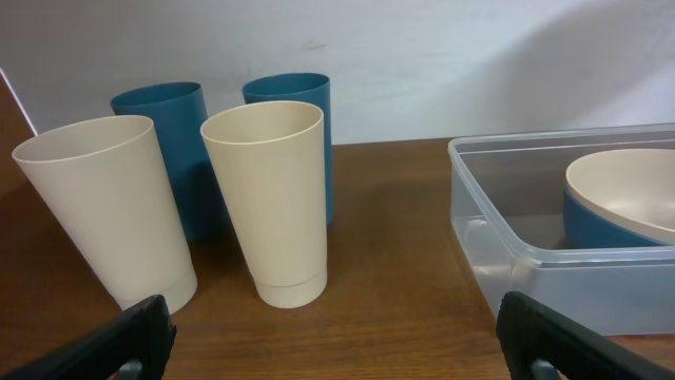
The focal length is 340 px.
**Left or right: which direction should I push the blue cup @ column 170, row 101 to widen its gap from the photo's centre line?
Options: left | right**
left

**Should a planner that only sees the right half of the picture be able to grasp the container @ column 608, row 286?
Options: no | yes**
yes

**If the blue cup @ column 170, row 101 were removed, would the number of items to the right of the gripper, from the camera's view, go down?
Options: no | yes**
no

